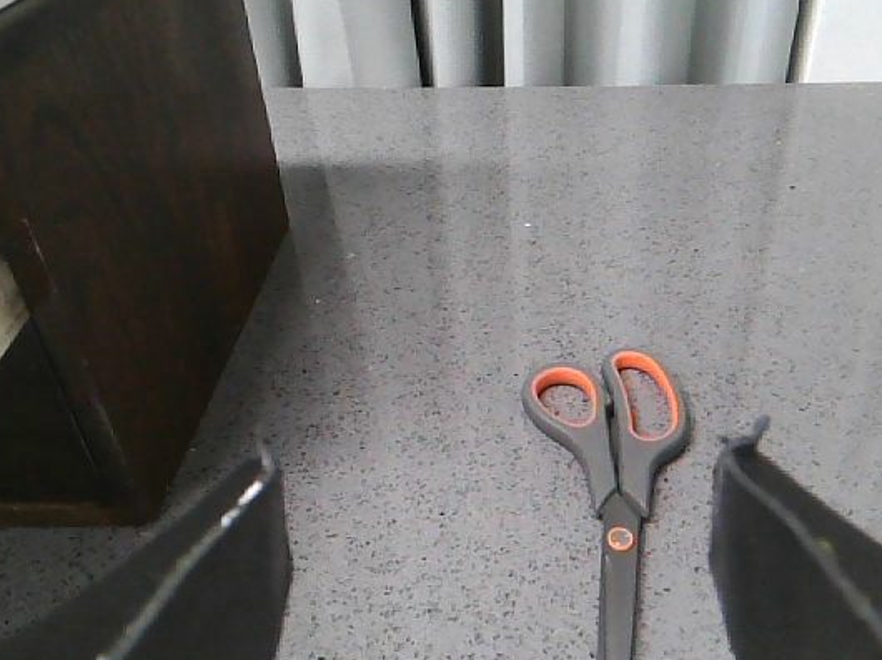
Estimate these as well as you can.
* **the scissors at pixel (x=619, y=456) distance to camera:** 362mm
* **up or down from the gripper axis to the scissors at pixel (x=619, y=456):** down
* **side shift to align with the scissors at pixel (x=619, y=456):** 56mm to the right
